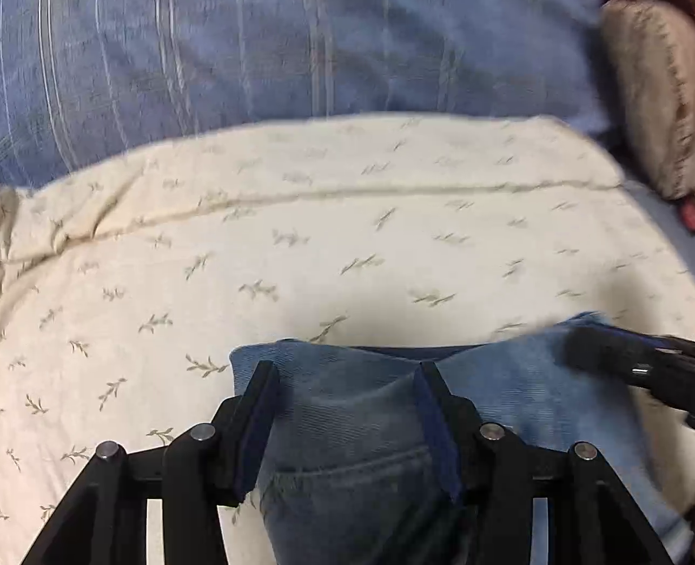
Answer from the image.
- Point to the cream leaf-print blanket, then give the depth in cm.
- (292, 248), 23 cm
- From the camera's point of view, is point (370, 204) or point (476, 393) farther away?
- Point (370, 204)
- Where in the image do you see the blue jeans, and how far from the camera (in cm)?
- (373, 432), 11 cm
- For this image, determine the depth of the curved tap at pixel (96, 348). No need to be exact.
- I can't spot any curved tap.
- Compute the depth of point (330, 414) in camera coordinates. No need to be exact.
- Approx. 11 cm
